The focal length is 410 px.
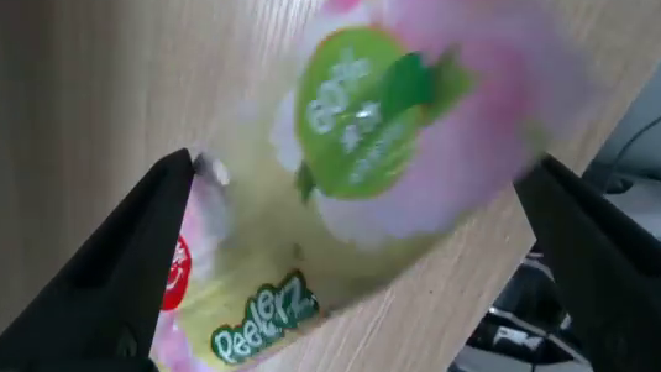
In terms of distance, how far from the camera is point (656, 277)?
0.08 metres

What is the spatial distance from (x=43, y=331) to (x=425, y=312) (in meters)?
0.25

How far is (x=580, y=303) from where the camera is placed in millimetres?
92

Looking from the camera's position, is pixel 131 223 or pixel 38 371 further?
pixel 131 223

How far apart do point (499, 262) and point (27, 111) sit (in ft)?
1.15

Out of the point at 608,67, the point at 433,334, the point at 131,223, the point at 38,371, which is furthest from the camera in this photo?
the point at 433,334

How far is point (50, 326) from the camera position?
67 millimetres

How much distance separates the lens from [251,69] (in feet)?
0.77

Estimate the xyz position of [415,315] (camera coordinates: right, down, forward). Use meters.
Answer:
(0.059, 0.090, 0.281)

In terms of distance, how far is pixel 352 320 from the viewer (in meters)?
0.29

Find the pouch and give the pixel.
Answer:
(367, 197)

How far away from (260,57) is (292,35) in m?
0.02

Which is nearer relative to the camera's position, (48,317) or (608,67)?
(48,317)

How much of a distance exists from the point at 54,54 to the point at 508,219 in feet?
1.04

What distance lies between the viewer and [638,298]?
0.246ft

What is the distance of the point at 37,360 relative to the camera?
61 mm

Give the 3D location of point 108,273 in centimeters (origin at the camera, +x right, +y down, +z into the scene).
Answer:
(-4.5, 1.8, 8.1)

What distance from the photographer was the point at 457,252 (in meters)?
0.26
